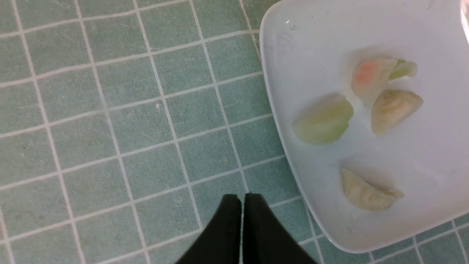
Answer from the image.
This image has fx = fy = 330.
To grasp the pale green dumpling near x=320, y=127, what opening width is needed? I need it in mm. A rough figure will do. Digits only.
33
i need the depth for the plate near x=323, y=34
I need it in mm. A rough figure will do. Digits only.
314
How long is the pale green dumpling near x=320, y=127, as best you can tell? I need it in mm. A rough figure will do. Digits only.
57
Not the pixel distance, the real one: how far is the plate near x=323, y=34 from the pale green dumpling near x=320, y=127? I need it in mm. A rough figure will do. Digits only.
91
